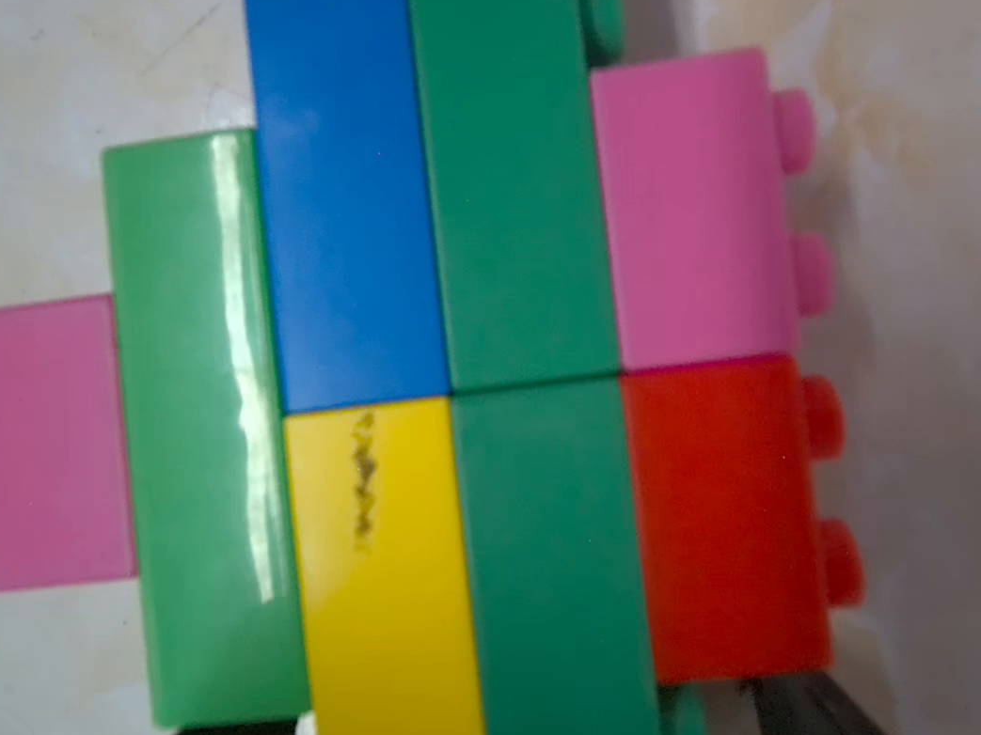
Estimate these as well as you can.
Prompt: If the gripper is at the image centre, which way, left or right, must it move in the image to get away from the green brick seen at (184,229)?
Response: right

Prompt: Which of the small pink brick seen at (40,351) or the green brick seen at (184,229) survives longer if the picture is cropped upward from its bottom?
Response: the green brick

